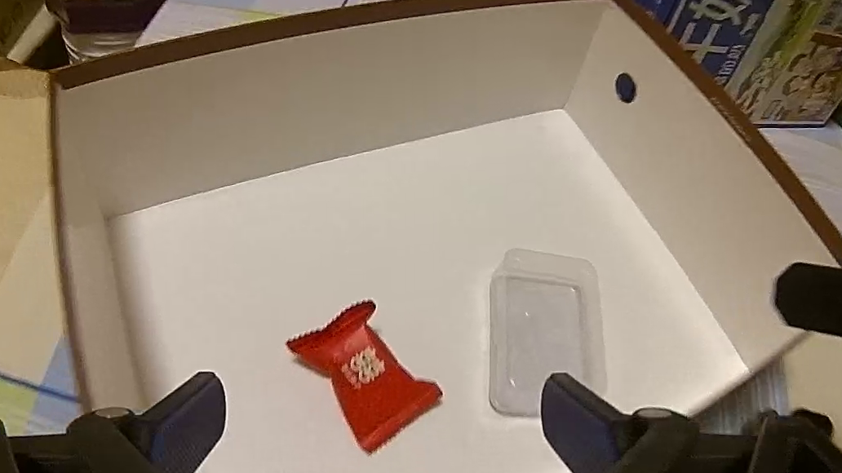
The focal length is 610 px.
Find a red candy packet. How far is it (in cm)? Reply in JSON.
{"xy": [366, 381], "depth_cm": 28.6}
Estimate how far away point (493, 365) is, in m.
0.322
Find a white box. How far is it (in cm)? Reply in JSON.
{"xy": [334, 101], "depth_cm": 34.9}
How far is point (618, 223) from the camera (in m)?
0.393
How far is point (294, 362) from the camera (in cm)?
31.2
